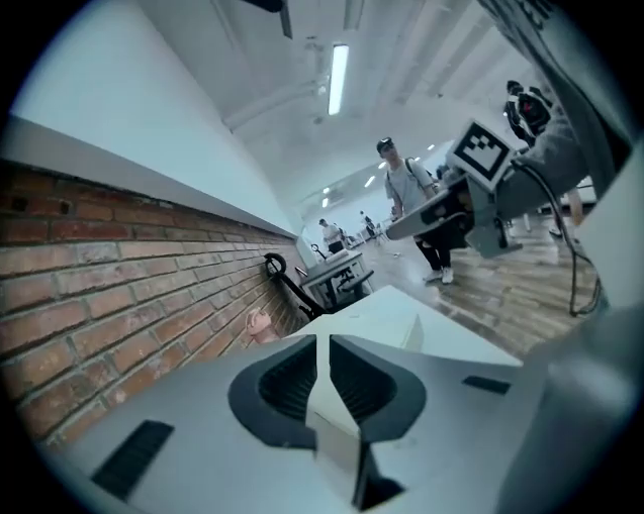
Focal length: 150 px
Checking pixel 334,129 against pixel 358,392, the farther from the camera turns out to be pixel 334,129.
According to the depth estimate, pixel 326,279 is 1.5 m from the camera.
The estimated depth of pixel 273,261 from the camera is 1.1 m.
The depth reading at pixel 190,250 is 0.5 m.
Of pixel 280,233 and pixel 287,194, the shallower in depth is pixel 280,233.
